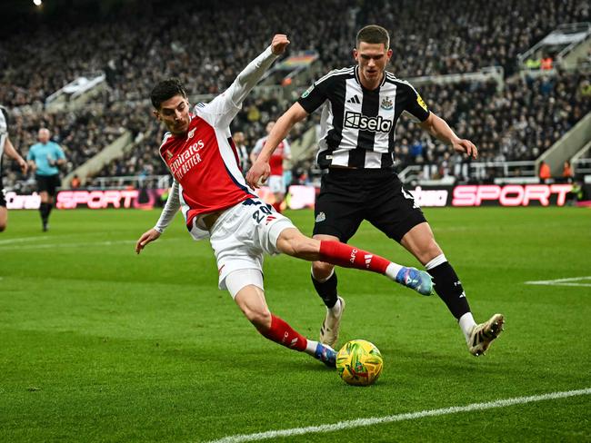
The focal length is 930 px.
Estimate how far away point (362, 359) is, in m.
5.461
